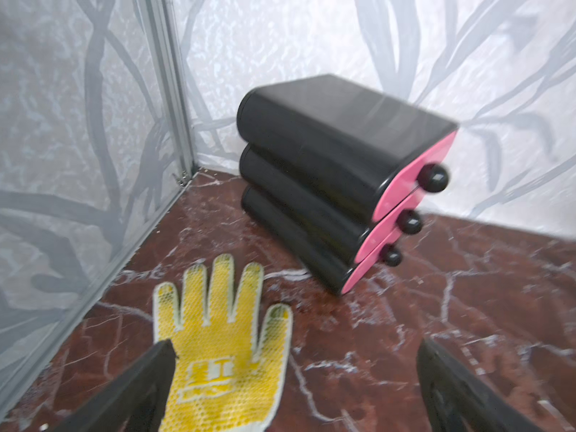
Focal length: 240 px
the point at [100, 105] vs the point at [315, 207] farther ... the point at [100, 105]
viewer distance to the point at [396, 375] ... 10 inches
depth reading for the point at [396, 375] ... 10 inches
